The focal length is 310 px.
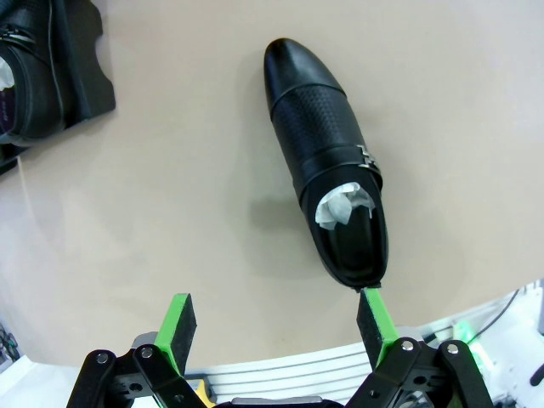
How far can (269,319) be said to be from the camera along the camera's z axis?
1.279 ft

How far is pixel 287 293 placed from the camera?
38.1 cm

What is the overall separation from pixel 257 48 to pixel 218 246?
0.801 feet

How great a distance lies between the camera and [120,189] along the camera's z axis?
37.6 centimetres

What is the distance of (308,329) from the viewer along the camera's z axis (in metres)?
0.388

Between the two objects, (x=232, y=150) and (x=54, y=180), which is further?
(x=54, y=180)

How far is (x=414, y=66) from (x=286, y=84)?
0.532ft

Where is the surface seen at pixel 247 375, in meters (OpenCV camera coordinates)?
(-0.049, 0.339, 0.565)

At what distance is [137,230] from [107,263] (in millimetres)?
78

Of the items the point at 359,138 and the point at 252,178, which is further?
the point at 252,178

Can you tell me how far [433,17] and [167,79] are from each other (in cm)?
34.6

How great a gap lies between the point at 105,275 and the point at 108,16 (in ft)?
1.238

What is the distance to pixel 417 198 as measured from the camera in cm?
34.3

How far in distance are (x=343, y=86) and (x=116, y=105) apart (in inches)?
11.37

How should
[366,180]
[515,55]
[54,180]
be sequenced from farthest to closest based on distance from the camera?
[54,180] → [515,55] → [366,180]

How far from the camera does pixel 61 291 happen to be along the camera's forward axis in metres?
0.421

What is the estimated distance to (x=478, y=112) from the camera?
31.4cm

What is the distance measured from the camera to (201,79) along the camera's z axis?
1.117ft

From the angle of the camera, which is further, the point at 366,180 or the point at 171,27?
the point at 171,27

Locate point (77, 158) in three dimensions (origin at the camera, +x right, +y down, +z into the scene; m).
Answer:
(-0.276, -0.071, 0.374)

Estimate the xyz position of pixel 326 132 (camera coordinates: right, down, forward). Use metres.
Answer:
(0.051, -0.072, 0.280)

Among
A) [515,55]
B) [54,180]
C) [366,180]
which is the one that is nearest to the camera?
[366,180]

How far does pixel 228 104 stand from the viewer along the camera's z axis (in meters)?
0.344
